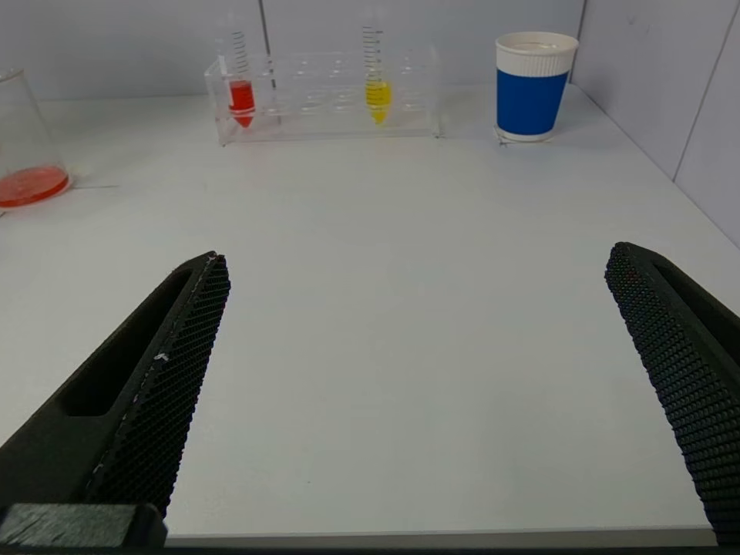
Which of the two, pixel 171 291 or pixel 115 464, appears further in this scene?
pixel 171 291

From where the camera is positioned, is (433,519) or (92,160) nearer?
(433,519)

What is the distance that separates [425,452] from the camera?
240mm

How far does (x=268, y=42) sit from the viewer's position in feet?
2.133

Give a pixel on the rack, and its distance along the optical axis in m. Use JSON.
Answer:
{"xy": [330, 93], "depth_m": 0.639}

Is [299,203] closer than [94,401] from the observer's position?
No

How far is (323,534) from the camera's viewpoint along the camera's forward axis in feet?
0.694

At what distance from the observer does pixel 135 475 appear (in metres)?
0.078

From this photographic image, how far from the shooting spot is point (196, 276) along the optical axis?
111mm

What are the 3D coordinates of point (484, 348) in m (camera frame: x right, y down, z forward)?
(0.067, 0.042, 0.292)

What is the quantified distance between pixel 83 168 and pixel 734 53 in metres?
0.582

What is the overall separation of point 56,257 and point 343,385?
26.5cm

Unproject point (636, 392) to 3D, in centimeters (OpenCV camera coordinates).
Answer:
(14.1, 6.1, 26.1)

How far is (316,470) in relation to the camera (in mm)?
235

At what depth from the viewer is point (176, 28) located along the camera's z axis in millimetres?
640

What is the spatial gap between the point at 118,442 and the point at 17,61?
2.616 ft

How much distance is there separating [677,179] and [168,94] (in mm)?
627

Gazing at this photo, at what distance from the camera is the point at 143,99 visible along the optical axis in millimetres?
681
